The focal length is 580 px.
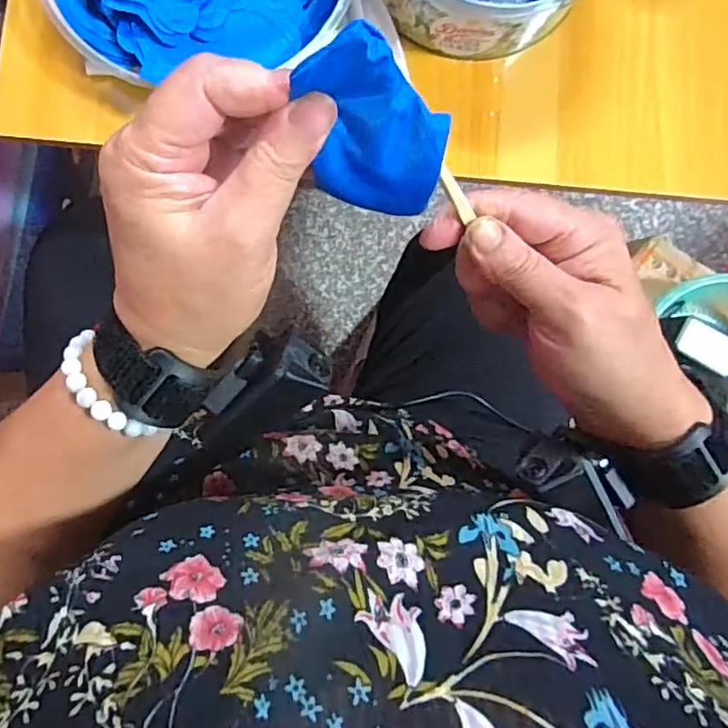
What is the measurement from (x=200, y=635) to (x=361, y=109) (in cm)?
18.3

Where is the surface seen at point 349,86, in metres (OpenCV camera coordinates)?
(-0.005, -0.095, 0.188)

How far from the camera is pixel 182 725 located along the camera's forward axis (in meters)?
0.17

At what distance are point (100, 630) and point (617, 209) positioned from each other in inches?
38.14

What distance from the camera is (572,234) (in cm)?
26.1

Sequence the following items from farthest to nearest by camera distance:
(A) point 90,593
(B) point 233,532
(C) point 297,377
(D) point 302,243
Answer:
(D) point 302,243
(C) point 297,377
(B) point 233,532
(A) point 90,593

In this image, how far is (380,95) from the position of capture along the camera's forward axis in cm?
19.3

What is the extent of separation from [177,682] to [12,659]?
0.191 ft

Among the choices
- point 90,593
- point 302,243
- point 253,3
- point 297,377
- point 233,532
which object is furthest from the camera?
point 302,243

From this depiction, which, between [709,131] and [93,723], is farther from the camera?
[709,131]

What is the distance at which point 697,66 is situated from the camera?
0.47m

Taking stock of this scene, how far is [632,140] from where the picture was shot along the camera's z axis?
1.532ft

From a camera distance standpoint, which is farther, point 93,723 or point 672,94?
point 672,94

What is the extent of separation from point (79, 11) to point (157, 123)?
0.29 metres

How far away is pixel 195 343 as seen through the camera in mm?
216

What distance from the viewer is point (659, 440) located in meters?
0.28

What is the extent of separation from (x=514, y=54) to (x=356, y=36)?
0.34 meters

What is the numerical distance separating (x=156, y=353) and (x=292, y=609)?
3.98 inches

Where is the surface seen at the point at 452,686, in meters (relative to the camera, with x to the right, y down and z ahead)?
(0.026, 0.101, 0.207)

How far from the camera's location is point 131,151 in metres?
0.19

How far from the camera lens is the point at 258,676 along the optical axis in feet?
0.61

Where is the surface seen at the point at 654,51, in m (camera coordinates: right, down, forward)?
(0.232, -0.255, 0.467)

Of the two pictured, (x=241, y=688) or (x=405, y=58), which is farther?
(x=405, y=58)
